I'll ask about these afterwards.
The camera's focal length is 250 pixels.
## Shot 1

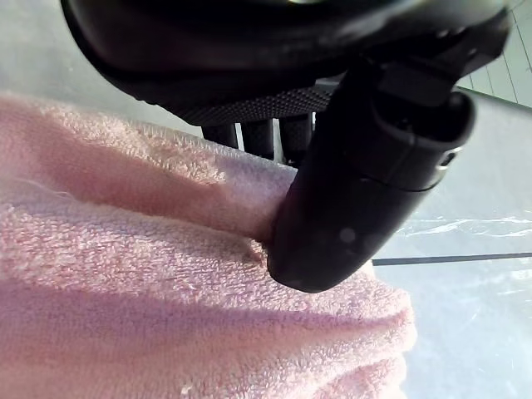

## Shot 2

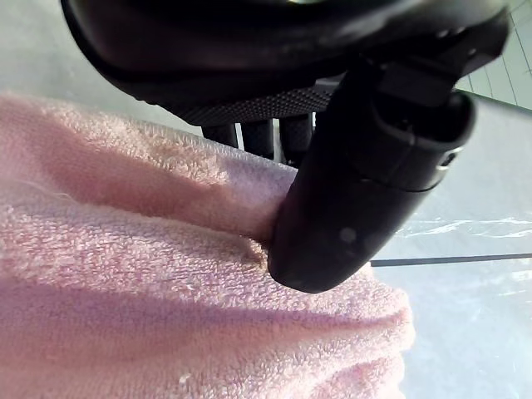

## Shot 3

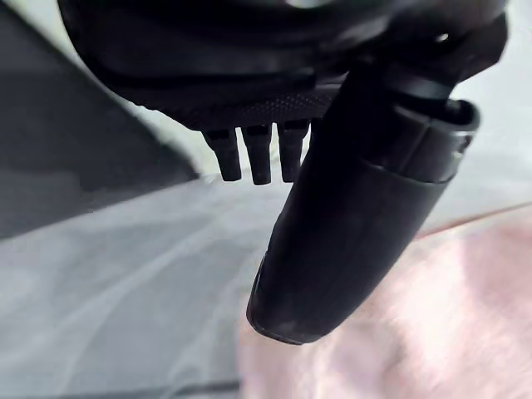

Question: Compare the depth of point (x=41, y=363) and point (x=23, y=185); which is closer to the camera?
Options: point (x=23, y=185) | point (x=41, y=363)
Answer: point (x=41, y=363)

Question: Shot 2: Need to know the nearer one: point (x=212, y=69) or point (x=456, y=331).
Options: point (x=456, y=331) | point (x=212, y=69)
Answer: point (x=212, y=69)

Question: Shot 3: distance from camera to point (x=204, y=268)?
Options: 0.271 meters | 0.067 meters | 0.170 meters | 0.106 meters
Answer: 0.271 meters

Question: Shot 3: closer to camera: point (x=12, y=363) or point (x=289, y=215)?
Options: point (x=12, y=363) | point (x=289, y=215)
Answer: point (x=289, y=215)

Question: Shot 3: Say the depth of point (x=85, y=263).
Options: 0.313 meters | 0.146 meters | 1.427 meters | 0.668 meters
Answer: 0.313 meters

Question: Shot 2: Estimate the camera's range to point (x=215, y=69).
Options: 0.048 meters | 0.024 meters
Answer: 0.048 meters

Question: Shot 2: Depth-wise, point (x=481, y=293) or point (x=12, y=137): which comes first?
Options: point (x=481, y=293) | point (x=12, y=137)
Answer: point (x=12, y=137)

